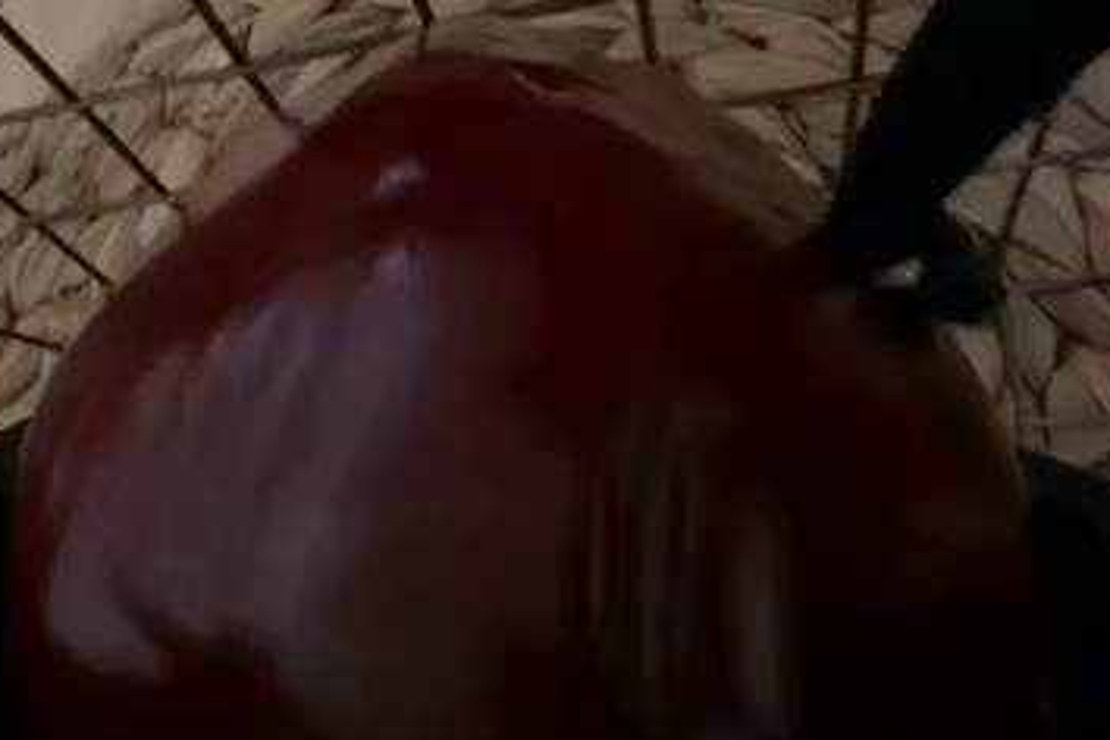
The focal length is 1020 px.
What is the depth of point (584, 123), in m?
0.070
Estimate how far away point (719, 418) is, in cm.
6.1
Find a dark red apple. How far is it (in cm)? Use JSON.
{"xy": [496, 481], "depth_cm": 6.0}
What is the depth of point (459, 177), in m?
0.066
